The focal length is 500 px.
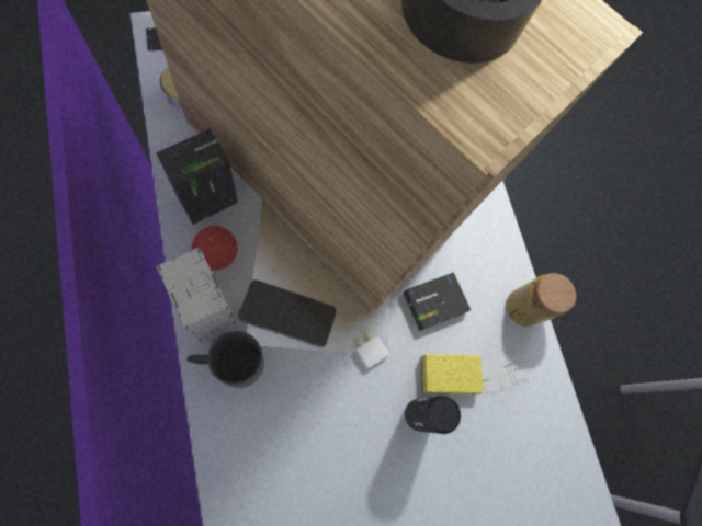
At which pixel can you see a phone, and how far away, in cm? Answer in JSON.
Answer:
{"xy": [287, 313], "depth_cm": 84.7}

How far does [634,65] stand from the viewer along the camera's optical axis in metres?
2.15

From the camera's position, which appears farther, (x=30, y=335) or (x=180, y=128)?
(x=30, y=335)

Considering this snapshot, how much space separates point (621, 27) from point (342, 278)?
1.827 feet

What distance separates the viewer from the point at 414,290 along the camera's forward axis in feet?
2.85

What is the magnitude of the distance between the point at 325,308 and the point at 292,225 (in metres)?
0.16

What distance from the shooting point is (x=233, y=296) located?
0.85m

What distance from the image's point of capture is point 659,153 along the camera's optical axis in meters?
2.04

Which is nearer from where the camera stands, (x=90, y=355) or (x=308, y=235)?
(x=90, y=355)

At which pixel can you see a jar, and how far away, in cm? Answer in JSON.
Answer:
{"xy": [541, 299], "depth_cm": 79.8}

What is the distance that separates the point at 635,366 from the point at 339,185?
1591 mm

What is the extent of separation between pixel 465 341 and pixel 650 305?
4.265 ft

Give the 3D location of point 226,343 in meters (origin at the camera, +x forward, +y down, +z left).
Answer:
(0.807, 0.131, 0.203)

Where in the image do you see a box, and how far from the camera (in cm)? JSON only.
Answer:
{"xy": [196, 296], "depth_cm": 68.0}

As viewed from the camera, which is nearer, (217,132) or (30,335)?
(217,132)

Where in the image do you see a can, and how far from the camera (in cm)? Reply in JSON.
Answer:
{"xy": [433, 414], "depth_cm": 70.8}

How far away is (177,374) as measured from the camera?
1358 millimetres

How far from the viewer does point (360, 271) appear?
2.557 ft

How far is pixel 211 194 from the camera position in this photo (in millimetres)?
816

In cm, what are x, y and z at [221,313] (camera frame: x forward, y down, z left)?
(70.1, 7.2, 18.4)

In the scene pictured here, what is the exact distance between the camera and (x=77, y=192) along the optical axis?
810 millimetres
